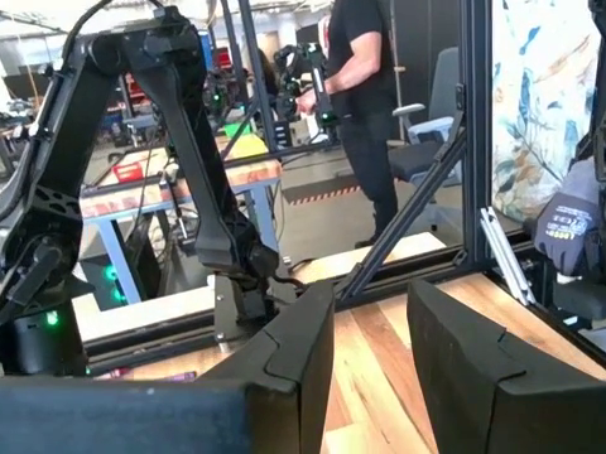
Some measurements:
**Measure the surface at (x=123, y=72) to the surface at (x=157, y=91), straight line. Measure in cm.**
approximately 4.2 centimeters

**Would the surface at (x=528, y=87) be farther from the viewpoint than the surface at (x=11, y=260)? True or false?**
true

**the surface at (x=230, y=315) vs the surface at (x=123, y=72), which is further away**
the surface at (x=230, y=315)

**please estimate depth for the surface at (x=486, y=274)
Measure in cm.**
approximately 63.7 centimeters

